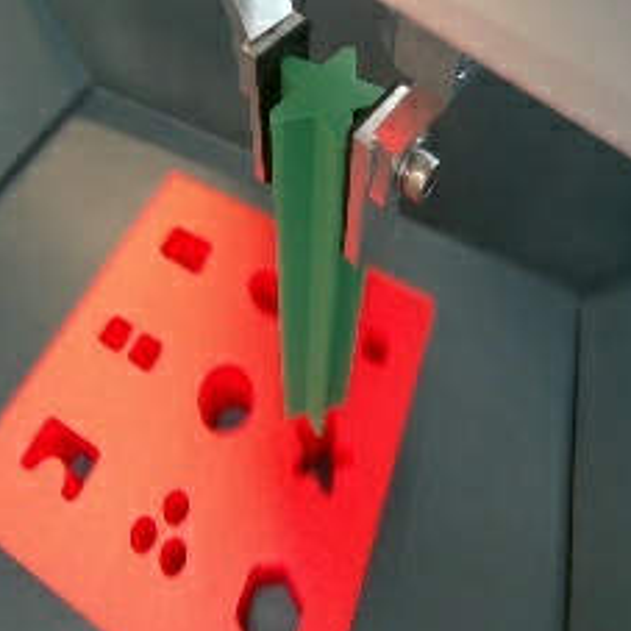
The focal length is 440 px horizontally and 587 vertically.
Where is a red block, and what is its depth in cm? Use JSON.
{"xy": [148, 468], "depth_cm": 25.9}
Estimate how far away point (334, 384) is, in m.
0.198
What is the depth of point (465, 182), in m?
0.375
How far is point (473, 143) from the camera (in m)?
0.353
